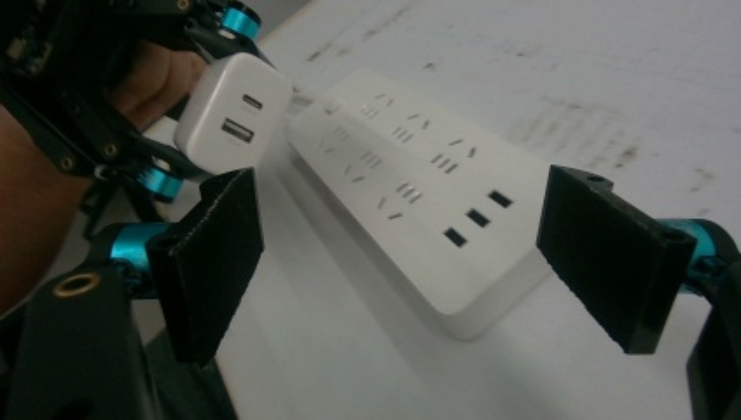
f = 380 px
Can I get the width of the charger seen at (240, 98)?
1.4 in
